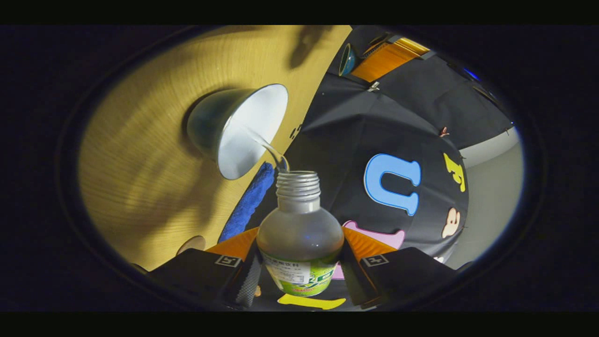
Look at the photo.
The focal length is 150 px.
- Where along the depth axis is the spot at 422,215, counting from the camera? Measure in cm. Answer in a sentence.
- It's 48.4 cm away.
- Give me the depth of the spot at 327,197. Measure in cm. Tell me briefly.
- Roughly 54.7 cm.
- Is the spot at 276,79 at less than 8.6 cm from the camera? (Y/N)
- N
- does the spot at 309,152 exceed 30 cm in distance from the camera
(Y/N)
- Y
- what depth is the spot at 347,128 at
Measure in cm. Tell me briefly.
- 57.4 cm.
